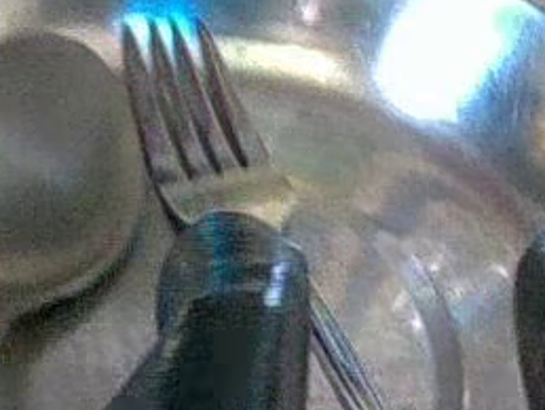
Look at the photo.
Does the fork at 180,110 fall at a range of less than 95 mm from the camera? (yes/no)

No.

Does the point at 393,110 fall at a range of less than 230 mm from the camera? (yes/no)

Yes.

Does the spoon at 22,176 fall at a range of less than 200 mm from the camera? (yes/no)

Yes.

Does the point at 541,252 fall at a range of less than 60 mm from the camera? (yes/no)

No.

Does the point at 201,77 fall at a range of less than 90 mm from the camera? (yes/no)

No.

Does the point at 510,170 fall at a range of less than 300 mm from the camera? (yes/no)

Yes.

